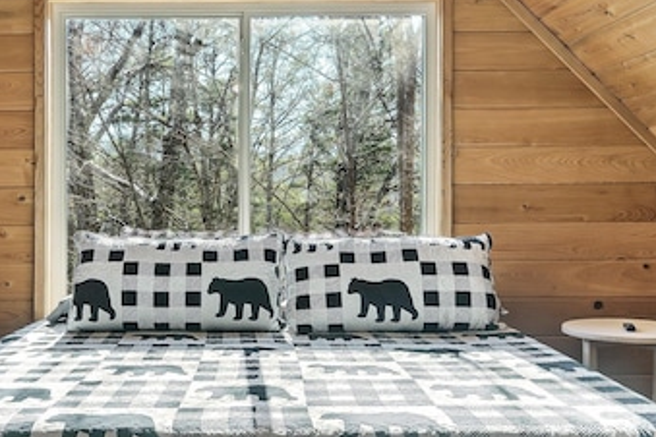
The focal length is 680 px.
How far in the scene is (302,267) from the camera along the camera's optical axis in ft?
7.10

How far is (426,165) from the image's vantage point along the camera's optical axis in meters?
2.76

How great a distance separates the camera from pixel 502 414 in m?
1.28

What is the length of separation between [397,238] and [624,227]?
977mm

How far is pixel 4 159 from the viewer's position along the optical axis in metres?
2.46

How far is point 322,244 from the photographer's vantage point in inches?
87.7

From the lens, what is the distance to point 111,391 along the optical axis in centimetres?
135

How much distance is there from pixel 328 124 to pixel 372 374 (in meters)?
1.37

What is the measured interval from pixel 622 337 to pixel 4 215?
217 centimetres

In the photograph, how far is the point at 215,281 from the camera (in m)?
2.07

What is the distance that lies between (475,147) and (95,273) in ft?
4.85

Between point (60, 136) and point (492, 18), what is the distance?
1706 mm

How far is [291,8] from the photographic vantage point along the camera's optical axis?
2675 millimetres

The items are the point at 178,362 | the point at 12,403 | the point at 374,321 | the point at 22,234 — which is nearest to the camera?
the point at 12,403

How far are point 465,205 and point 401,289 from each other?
0.67m

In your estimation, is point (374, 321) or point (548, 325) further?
point (548, 325)

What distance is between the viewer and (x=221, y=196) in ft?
8.79

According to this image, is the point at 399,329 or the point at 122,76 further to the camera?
the point at 122,76

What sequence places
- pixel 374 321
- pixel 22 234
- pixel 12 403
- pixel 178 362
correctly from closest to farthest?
pixel 12 403, pixel 178 362, pixel 374 321, pixel 22 234

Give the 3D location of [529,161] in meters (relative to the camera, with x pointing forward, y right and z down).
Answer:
(2.70, 0.74, -0.21)

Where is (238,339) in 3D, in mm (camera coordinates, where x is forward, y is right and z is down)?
(1959, -260, 351)

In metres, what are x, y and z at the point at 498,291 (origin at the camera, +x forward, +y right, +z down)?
(2.69, 0.63, 0.28)
